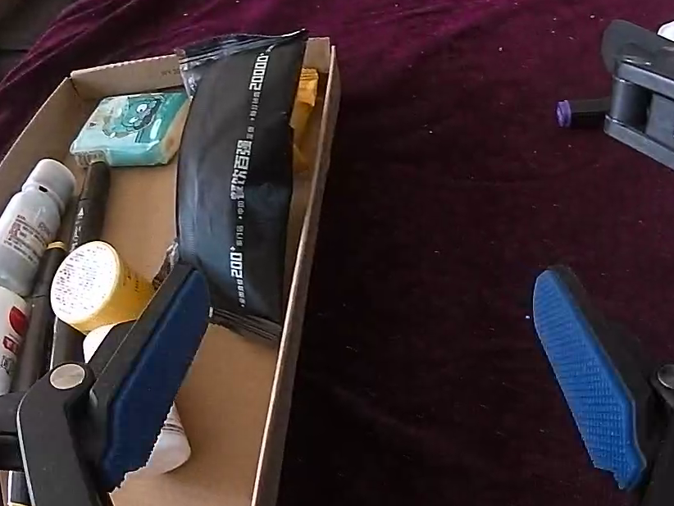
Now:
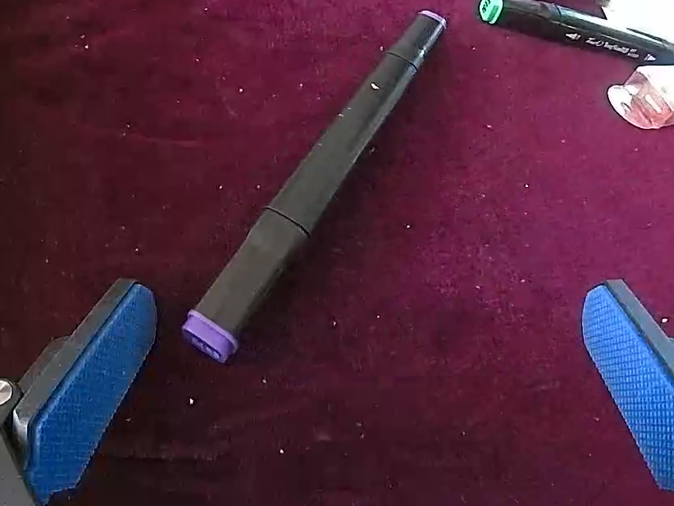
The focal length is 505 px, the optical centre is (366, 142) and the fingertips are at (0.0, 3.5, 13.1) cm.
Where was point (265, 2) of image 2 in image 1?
[539, 94]
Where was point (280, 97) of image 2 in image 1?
[562, 154]
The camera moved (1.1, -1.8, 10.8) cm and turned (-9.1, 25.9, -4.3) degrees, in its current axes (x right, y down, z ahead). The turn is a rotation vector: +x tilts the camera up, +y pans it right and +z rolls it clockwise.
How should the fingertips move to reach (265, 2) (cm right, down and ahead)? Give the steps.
In image 1: (539, 94)
Lens distortion: too large to triangulate
Estimated depth ≈ 19.0 cm
Right of the camera ≈ -4.0 cm
Down from the camera ≈ -5.5 cm
From the fingertips = (right, down, depth) - fingertips = (-4.0, -5.5, 19.0) - (0.0, 3.5, 13.1) = (-4.0, -9.0, 5.9) cm
Between the fingers? no
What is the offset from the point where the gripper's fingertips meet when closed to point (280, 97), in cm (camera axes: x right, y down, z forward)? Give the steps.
In image 1: (562, 154)
Lens distortion: too large to triangulate
Estimated depth ≈ 16.2 cm
Right of the camera = (x - centre x) * depth / focal length = (280 - 366) * 16.2 / 505 = -2.8 cm
Down from the camera = (y - centre y) * depth / focal length = (97 - 142) * 16.2 / 505 = -1.4 cm
From the fingertips = (right, down, depth) - fingertips = (-2.8, -1.4, 16.2) - (0.0, 3.5, 13.1) = (-2.8, -4.9, 3.1) cm
Between the fingers? no
